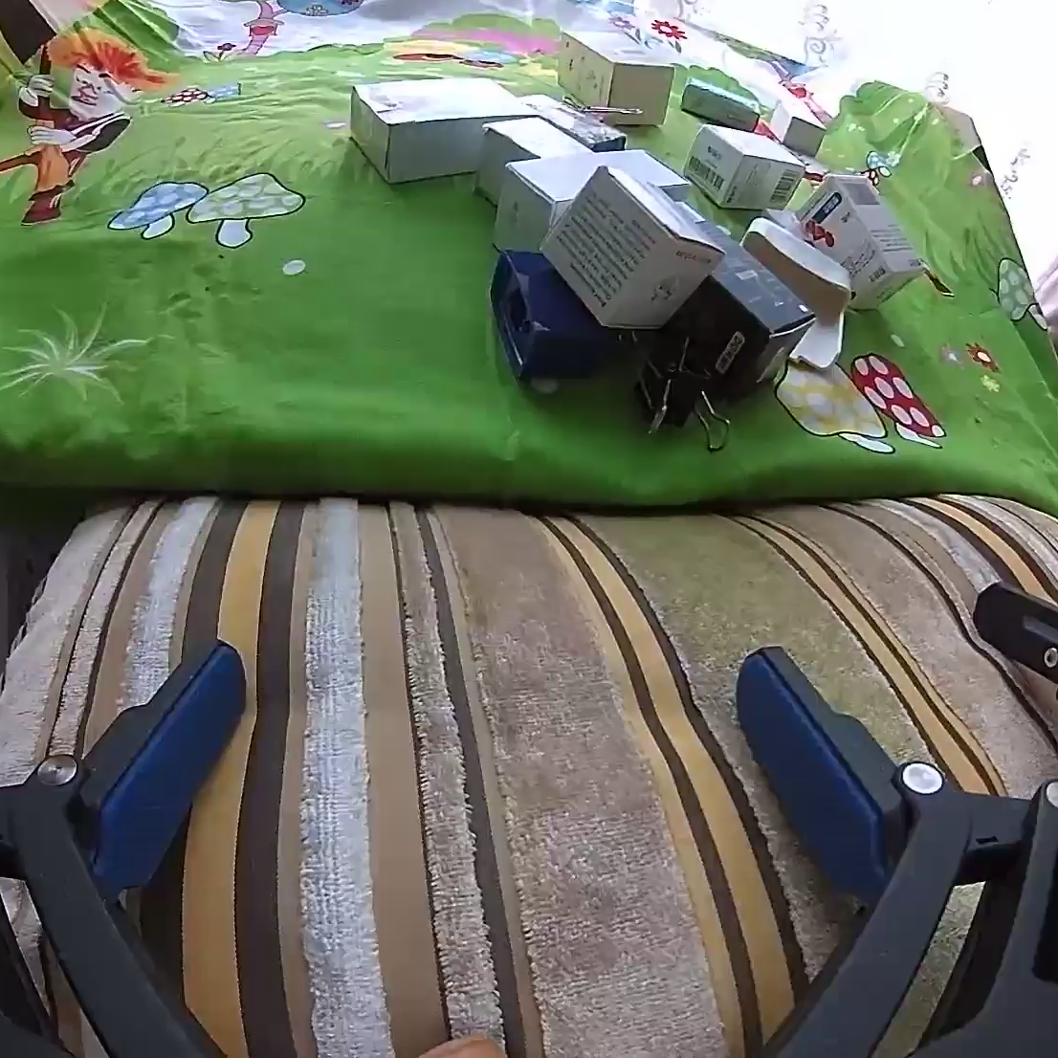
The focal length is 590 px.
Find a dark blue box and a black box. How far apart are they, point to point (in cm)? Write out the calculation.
Dark blue box: at (540, 331), depth ≈ 18.9 cm
Black box: at (749, 320), depth ≈ 19.0 cm
Offset across the image ≈ 7.6 cm
Depth offset = 19.0 - 18.9 = 0.1 cm
Distance = sqrt(offset across the image^2 + depth offset^2) = sqrt(7.6^2 + 0.1^2) = 7.6 cm
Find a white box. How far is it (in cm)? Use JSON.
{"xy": [630, 245], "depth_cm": 17.4}
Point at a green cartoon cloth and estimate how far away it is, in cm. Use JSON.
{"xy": [213, 313], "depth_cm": 20.4}
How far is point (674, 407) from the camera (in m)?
0.196
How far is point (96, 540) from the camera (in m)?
0.142
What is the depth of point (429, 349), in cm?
20.8
